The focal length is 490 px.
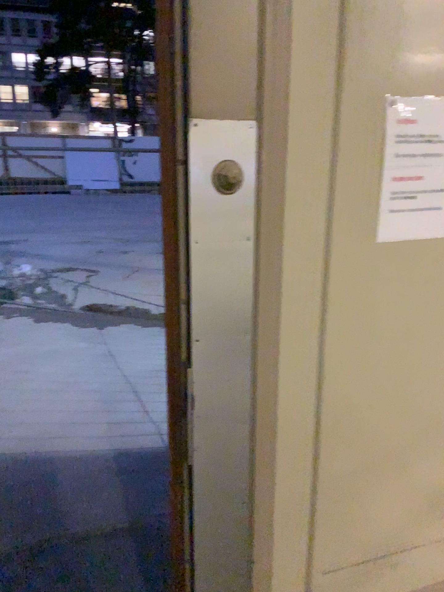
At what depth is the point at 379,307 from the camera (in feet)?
3.65

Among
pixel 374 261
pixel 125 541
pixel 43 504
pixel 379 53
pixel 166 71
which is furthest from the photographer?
pixel 43 504

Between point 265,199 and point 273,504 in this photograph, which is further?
point 273,504

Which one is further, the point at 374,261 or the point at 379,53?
the point at 374,261

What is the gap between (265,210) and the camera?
37.5 inches

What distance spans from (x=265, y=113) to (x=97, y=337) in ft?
13.0

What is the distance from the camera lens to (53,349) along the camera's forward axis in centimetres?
430

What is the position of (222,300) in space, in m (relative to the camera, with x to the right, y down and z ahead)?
(0.00, 0.02, 0.97)

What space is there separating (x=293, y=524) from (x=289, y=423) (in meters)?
0.27

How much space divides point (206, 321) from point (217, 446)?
0.94 feet

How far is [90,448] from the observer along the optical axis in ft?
8.85

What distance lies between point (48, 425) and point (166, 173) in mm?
2470

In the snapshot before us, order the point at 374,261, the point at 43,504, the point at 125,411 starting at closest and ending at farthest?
the point at 374,261 → the point at 43,504 → the point at 125,411

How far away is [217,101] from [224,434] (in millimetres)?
668

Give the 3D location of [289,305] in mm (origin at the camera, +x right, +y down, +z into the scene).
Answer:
(143, 33, 1032)

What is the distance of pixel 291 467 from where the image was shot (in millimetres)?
1133

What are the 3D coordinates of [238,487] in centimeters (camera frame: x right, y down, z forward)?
(4, 44, 110)

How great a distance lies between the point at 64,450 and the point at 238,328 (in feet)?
6.76

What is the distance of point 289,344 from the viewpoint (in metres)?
1.06

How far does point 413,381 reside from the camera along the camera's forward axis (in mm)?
1189

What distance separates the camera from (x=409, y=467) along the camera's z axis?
1.25 metres

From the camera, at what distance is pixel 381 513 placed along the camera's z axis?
1255 mm
